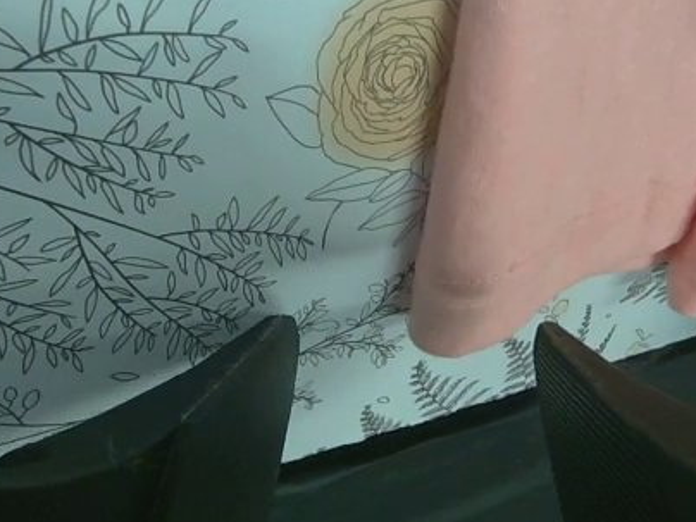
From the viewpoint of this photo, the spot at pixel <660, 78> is 167 mm away.
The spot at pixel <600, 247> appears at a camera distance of 191 mm.
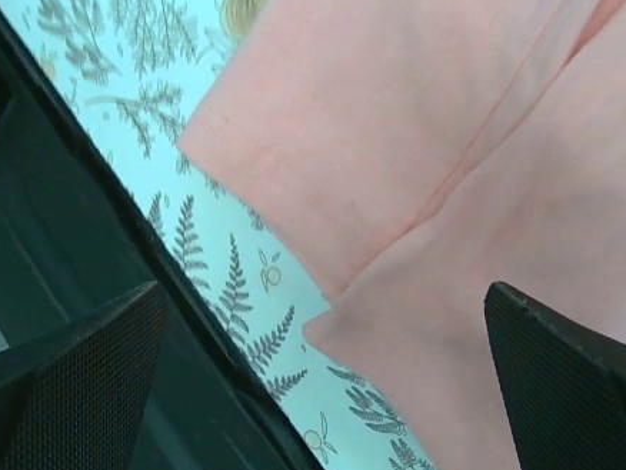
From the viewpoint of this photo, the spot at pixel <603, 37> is 177 mm away.
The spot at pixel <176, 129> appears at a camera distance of 265 mm.
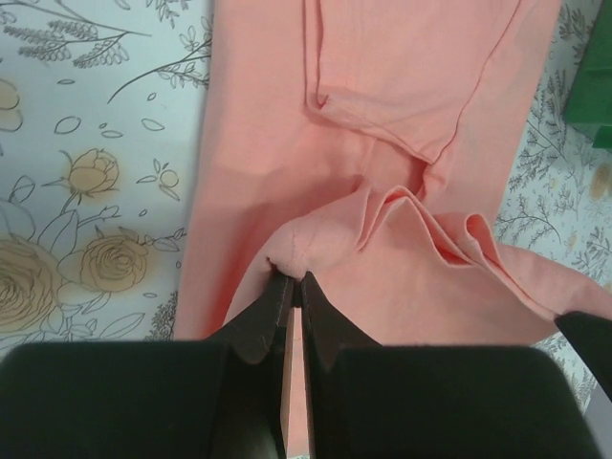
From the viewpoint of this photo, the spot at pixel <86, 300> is 160 mm away.
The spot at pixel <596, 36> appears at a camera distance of 298 mm.
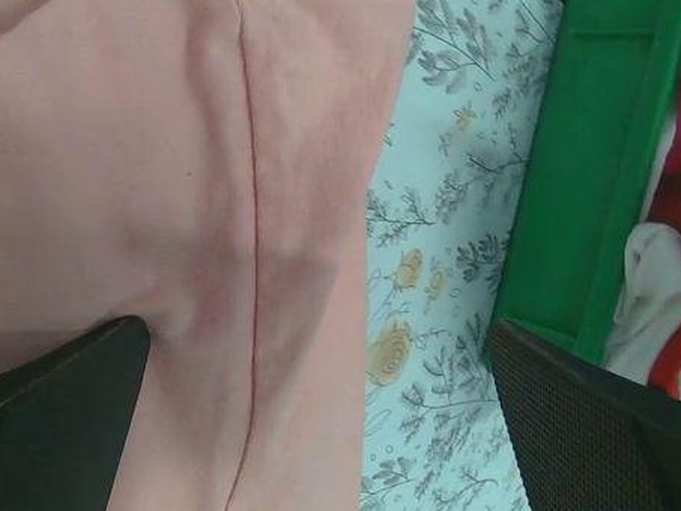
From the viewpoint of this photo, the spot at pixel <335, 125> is 185 mm away.
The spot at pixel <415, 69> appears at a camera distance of 221 mm.
